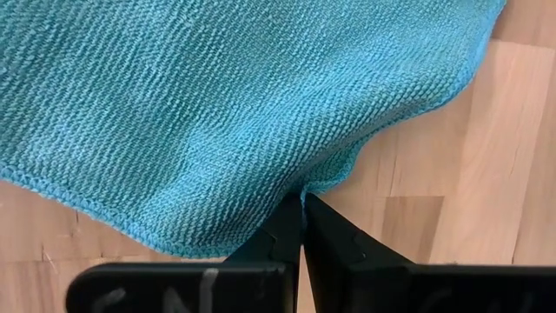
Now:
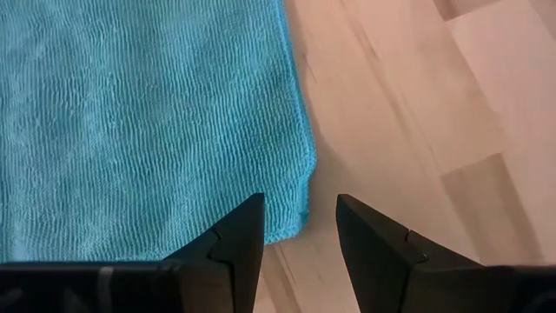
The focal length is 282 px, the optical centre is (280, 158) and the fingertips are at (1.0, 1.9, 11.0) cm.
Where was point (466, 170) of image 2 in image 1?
[409, 200]
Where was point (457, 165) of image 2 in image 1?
[406, 192]
